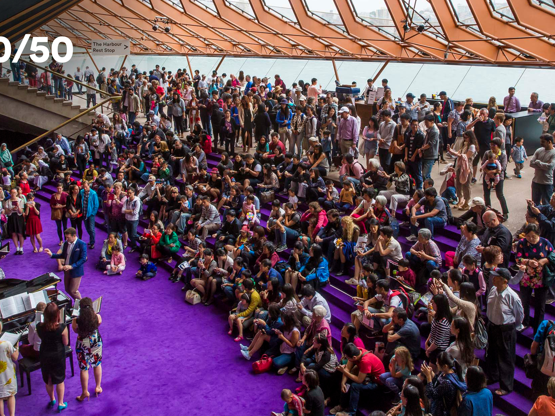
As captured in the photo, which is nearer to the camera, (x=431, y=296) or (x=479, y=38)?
(x=431, y=296)

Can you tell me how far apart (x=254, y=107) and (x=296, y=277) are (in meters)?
8.13

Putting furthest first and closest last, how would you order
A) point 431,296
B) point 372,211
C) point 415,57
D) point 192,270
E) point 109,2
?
point 109,2
point 415,57
point 192,270
point 372,211
point 431,296

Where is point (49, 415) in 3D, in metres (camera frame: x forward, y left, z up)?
(7.09, 2.87, -2.63)

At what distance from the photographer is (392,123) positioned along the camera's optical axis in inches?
416

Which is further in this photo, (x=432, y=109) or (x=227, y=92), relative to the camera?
(x=227, y=92)

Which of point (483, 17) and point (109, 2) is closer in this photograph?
point (483, 17)

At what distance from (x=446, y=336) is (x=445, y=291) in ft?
1.67

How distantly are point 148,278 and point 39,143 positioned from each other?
1017cm

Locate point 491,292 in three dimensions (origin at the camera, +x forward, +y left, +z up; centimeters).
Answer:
(593, -236, -93)

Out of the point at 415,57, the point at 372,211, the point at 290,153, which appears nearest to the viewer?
the point at 372,211

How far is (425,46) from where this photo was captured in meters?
15.3

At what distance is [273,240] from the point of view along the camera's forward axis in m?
10.6

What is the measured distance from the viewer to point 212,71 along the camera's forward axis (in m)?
27.4

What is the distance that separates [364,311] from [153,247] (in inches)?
231

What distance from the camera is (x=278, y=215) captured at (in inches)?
413

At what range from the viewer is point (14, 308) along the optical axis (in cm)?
772

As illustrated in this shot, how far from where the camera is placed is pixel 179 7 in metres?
23.1

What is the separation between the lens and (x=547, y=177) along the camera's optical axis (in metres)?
7.73

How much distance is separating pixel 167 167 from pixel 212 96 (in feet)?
14.6

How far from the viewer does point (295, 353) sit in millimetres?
7724

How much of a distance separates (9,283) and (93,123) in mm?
10361

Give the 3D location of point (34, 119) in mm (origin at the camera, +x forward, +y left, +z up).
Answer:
(21024, 9085, 3316)
